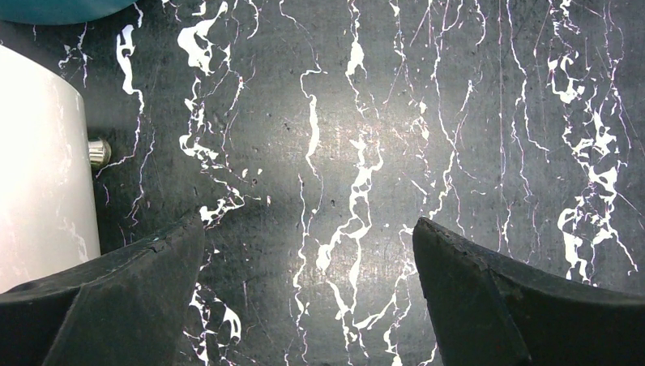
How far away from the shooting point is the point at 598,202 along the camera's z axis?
31.4 centimetres

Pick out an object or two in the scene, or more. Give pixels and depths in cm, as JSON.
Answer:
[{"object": "table", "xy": [307, 228], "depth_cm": 28.1}]

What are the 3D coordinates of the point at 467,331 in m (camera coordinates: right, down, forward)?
(0.041, 0.042, 0.099)

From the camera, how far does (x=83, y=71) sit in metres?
0.257

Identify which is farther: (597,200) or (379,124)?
(597,200)

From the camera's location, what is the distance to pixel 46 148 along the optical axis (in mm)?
147

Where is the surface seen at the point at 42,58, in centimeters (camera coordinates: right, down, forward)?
(-21.0, -9.4, 25.4)

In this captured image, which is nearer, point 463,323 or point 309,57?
point 463,323

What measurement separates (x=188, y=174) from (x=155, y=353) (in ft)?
0.605

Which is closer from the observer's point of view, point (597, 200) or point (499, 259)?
point (499, 259)

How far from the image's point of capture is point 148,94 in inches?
10.39

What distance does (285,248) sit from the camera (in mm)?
280

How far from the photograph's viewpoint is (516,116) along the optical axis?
11.92 inches

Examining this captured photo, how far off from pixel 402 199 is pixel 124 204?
220 millimetres

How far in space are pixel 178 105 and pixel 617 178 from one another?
1.255 feet

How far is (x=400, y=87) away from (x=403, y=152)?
0.177 ft

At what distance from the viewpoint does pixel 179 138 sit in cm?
26.7

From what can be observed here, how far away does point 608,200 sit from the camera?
31.5 cm
